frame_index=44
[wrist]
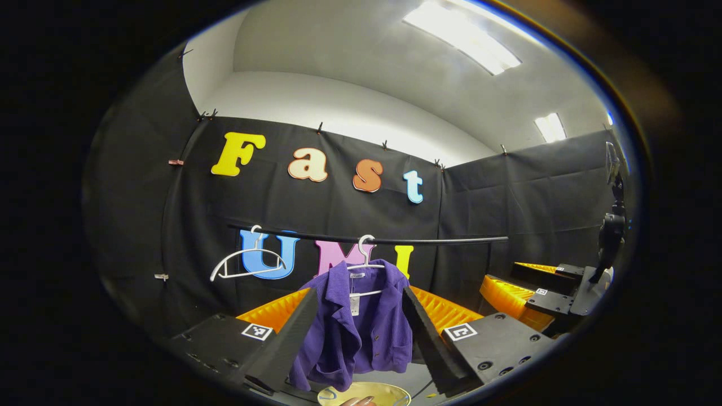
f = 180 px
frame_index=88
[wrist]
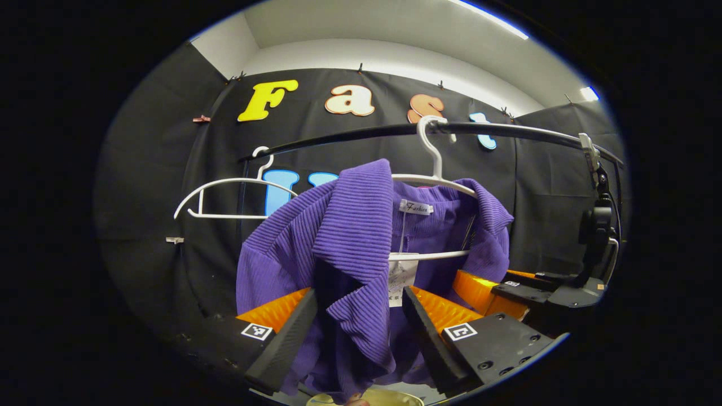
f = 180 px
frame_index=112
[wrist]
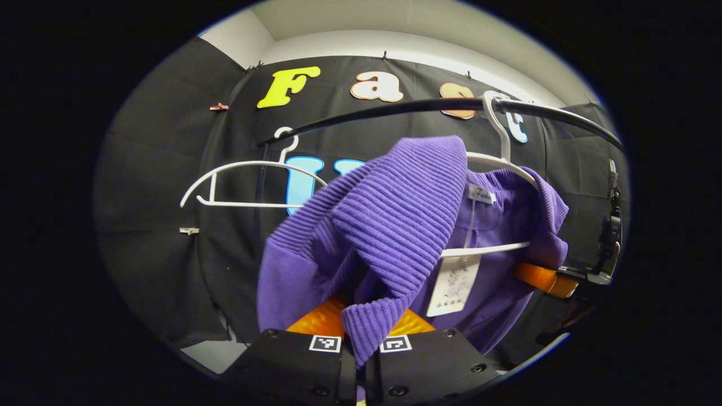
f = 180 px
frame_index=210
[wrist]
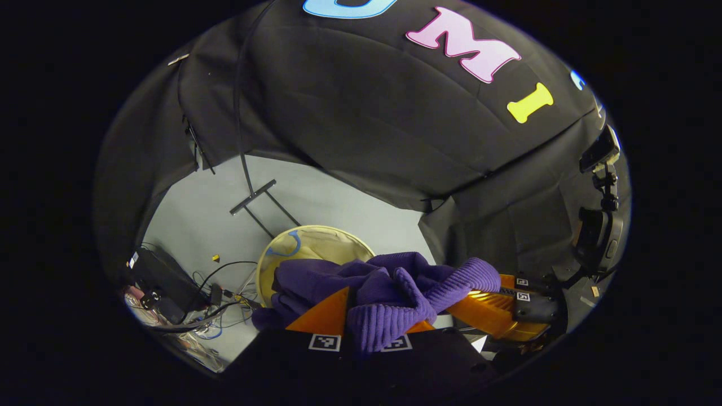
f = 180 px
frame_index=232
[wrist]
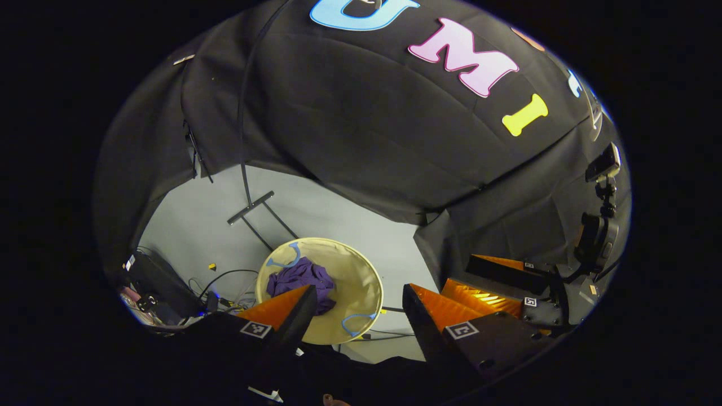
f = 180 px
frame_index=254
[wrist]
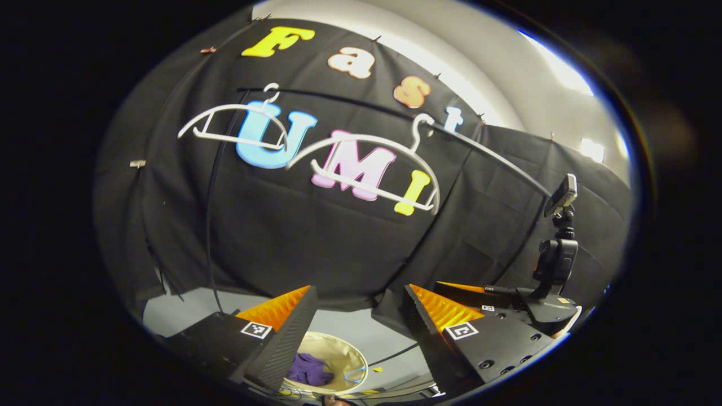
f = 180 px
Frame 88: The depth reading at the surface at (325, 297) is 145 millimeters.
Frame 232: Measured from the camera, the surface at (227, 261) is 561 millimeters away.
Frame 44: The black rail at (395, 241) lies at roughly 442 millimeters from the camera.
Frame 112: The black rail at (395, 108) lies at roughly 183 millimeters from the camera.
